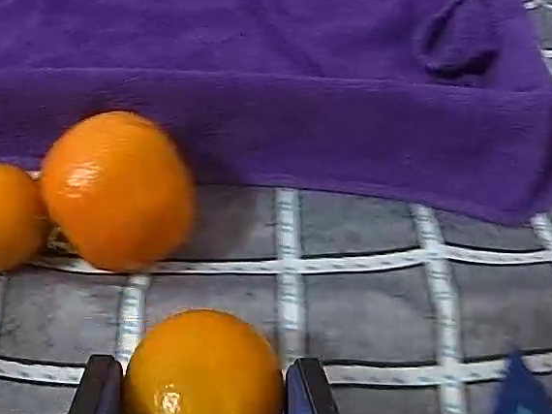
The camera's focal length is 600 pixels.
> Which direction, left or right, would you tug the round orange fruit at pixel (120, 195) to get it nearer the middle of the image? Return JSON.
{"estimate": "right"}
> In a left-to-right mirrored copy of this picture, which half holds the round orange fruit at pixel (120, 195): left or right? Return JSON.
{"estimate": "right"}
